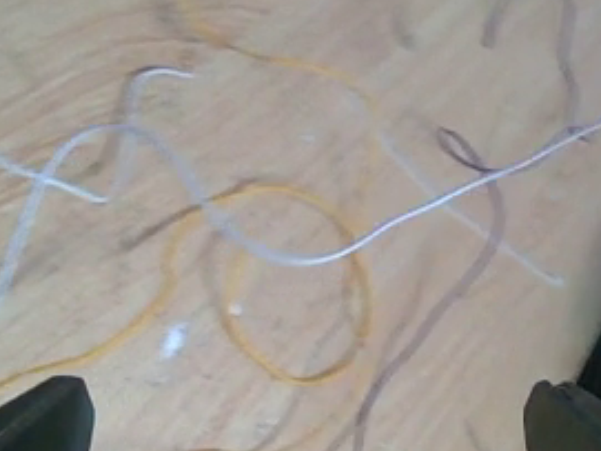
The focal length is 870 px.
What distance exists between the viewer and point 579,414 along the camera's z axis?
11.9 cm

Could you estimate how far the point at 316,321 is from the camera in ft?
1.339

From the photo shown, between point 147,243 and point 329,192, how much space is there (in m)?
0.112

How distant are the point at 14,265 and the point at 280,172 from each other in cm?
13.9

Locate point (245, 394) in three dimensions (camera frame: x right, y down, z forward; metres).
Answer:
(-0.024, 0.073, 0.371)

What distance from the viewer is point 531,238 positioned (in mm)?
563

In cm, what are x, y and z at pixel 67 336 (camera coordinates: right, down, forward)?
(-8.4, 4.0, 31.2)

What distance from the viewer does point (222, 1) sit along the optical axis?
15.03 inches

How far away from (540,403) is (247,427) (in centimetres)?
24.9

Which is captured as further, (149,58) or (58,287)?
(149,58)

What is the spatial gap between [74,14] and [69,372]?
0.429 feet

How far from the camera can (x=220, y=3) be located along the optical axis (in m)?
0.381

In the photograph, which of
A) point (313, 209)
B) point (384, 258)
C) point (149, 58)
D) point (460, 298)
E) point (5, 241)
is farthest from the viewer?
point (460, 298)

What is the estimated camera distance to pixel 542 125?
582mm

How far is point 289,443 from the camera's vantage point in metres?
0.388

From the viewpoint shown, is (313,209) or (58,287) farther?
(313,209)

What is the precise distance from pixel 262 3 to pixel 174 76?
0.218ft

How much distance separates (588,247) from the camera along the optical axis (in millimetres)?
621

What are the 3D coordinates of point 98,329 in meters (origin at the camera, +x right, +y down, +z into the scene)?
(-0.075, 0.039, 0.321)

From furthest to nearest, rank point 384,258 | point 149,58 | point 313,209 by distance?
point 384,258 → point 313,209 → point 149,58

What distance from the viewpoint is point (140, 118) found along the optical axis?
13.55 inches

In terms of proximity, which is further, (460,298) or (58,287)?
(460,298)

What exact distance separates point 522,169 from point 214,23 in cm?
25.9
